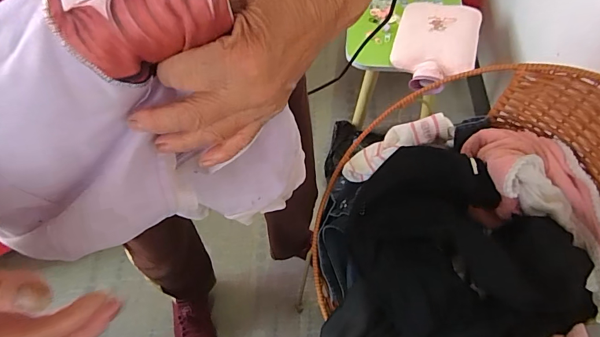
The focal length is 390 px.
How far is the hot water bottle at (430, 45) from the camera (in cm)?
91.6
